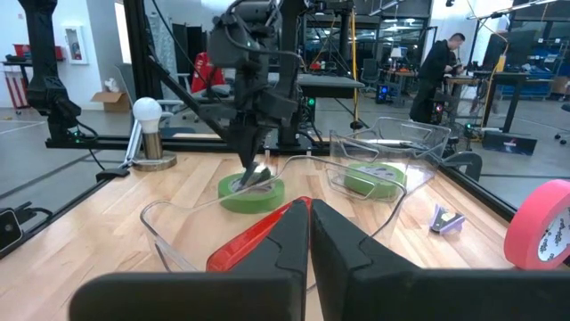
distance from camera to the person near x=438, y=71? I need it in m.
~4.1 metres

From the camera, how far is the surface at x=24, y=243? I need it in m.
~0.4 metres

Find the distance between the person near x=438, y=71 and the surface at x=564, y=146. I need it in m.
~2.0 metres

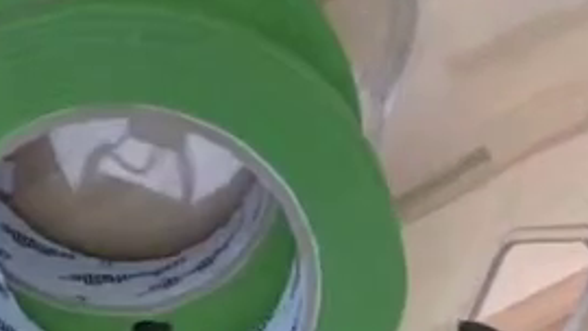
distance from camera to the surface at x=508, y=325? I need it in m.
~0.2 metres

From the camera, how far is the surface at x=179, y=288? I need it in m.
~0.2 metres

